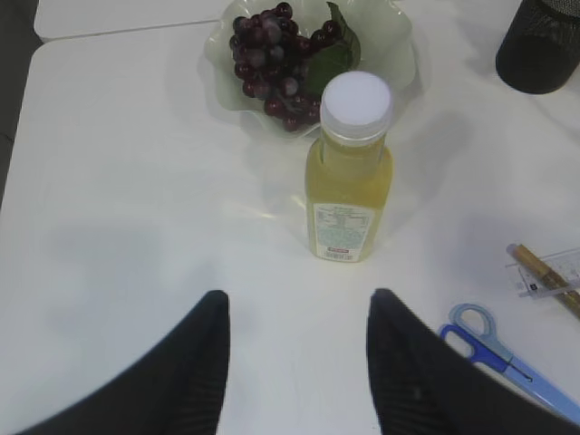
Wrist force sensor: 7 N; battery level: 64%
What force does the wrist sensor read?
The wrist force sensor reads 7 N.
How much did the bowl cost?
Can't tell from the photo.
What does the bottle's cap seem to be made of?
Plastic, it seems.
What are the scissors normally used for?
Cutting things like paper.
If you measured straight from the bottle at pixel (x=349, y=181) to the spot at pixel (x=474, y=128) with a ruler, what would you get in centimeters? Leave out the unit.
24
